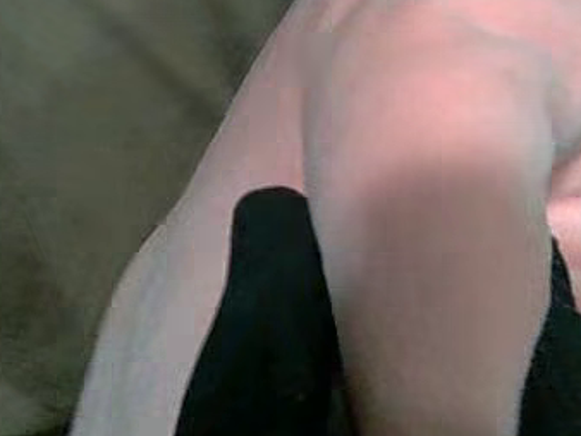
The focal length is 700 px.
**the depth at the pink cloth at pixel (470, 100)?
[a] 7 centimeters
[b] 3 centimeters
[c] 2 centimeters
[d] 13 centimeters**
a

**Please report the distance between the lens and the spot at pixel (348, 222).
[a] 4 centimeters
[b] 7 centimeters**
b

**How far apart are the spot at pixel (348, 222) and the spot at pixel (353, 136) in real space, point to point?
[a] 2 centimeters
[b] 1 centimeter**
b

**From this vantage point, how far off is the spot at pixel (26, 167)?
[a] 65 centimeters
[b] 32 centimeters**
b

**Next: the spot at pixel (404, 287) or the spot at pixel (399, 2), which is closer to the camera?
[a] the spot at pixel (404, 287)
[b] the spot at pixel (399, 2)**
a

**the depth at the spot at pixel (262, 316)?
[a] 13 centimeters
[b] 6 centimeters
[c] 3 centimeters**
b

